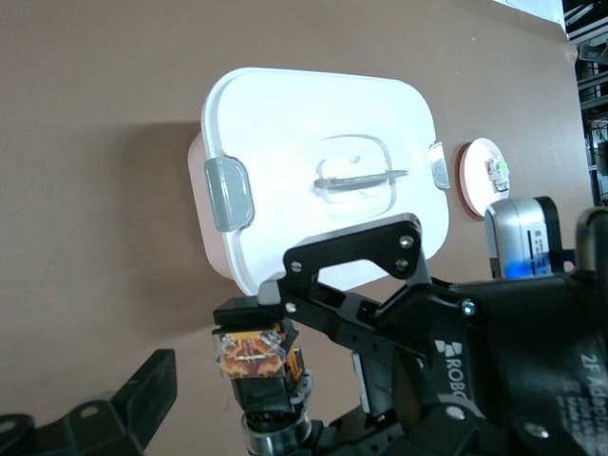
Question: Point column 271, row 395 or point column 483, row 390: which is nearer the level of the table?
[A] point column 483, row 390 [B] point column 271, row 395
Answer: [B] point column 271, row 395

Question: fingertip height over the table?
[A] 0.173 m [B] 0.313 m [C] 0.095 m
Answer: [B] 0.313 m

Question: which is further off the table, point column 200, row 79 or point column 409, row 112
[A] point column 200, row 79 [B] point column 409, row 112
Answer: [B] point column 409, row 112

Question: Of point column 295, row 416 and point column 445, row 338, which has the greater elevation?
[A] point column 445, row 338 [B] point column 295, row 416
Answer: [A] point column 445, row 338

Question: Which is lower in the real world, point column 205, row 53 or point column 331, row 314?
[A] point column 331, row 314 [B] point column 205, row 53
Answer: [B] point column 205, row 53

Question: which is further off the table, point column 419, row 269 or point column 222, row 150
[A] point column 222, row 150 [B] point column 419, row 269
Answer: [B] point column 419, row 269

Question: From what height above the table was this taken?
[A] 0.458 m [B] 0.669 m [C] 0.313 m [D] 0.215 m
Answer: [A] 0.458 m

